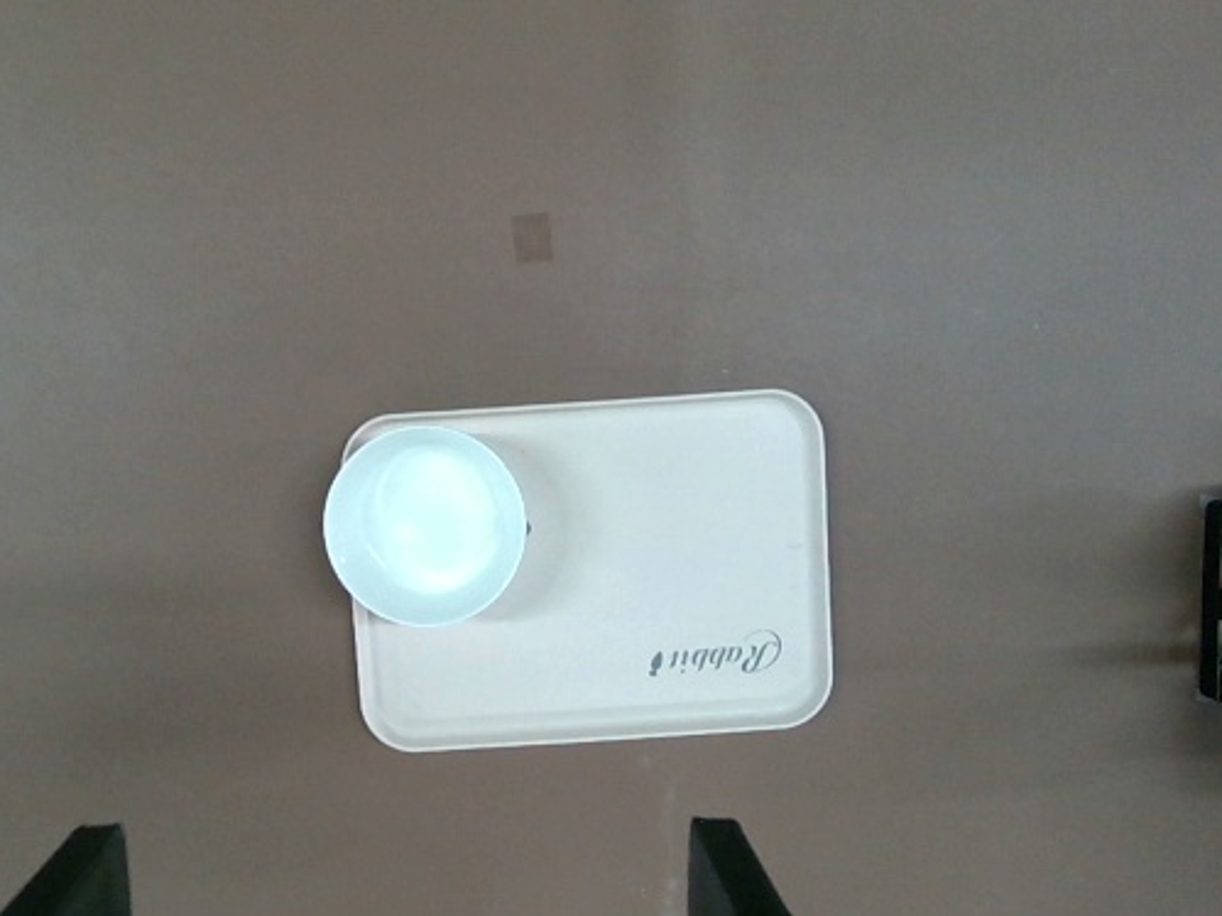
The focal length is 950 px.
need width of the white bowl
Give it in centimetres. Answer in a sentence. To fit around the white bowl, the fingers should spread 12.1 centimetres.
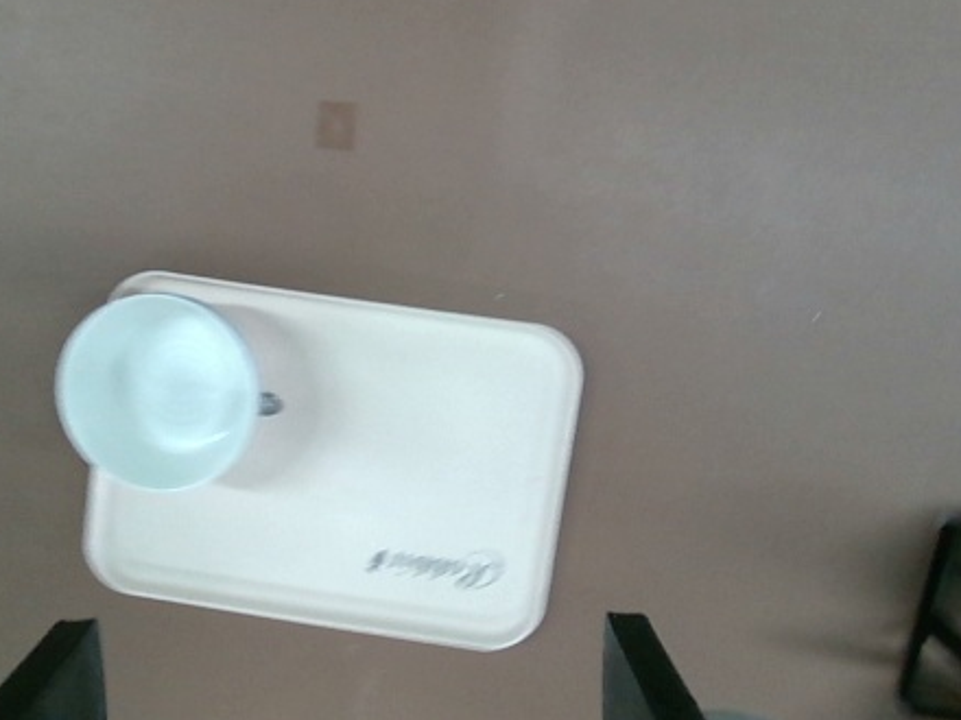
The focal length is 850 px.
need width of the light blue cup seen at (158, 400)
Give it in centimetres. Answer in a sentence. To fit around the light blue cup seen at (158, 400), the fingers should spread 12.3 centimetres.
